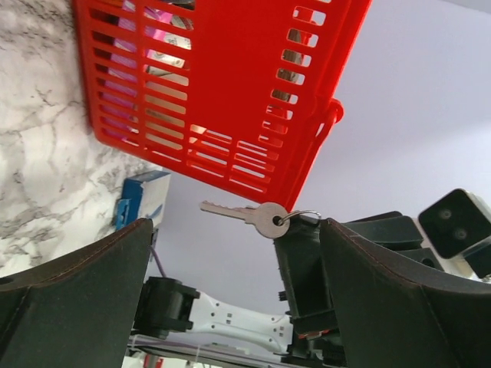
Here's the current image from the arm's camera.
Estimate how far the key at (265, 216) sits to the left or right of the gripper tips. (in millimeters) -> 15 mm right
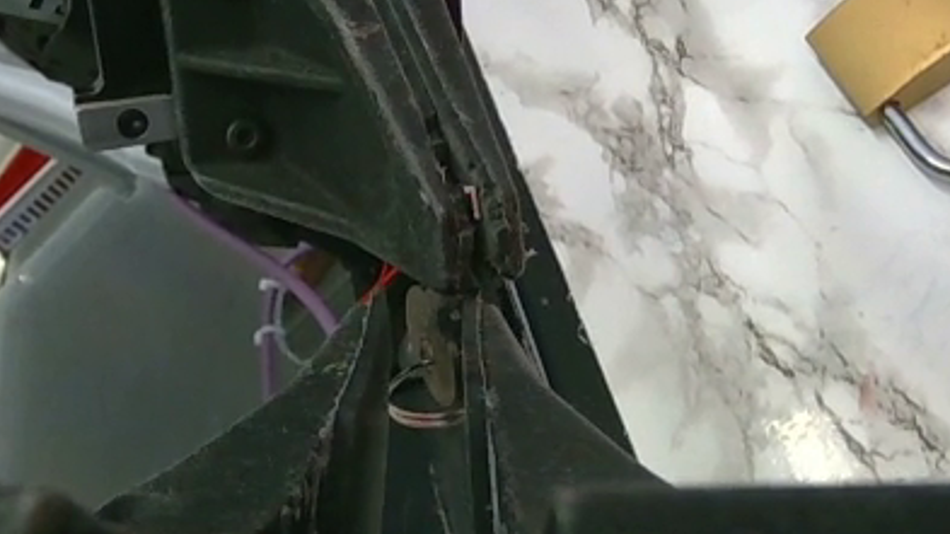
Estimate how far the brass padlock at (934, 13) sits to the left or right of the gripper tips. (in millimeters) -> 181 mm right
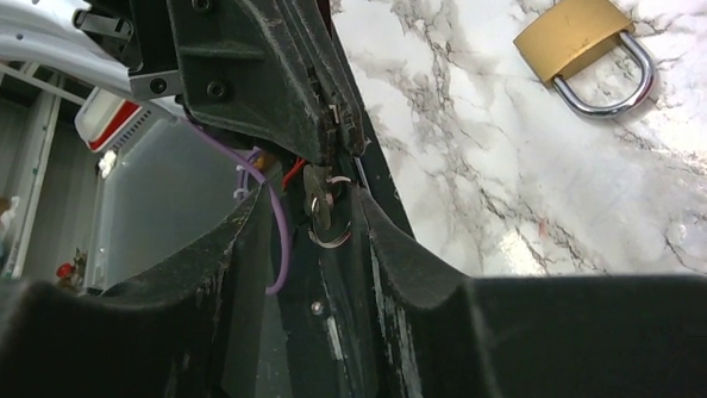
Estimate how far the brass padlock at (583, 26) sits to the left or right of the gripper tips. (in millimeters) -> 186 mm right
